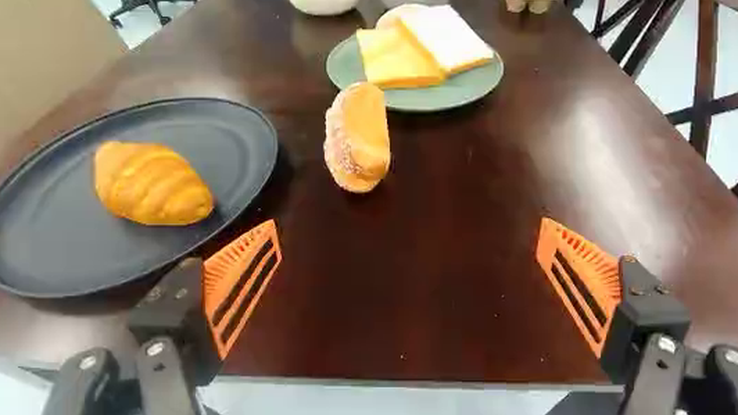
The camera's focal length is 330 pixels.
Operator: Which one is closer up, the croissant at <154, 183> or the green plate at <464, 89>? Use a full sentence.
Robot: Comparing the croissant at <154, 183> and the green plate at <464, 89>, the smaller distance from the camera belongs to the croissant.
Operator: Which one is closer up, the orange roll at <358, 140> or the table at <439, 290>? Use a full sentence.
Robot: Comparing the orange roll at <358, 140> and the table at <439, 290>, the smaller distance from the camera belongs to the table.
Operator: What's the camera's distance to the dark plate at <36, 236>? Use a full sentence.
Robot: The dark plate at <36, 236> has a depth from the camera of 27.4 centimeters.
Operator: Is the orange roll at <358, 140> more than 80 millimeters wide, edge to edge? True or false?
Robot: False
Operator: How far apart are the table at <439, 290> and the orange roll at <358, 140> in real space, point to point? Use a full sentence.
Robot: Going straight from the table at <439, 290> to the orange roll at <358, 140> covers 14.2 centimeters.
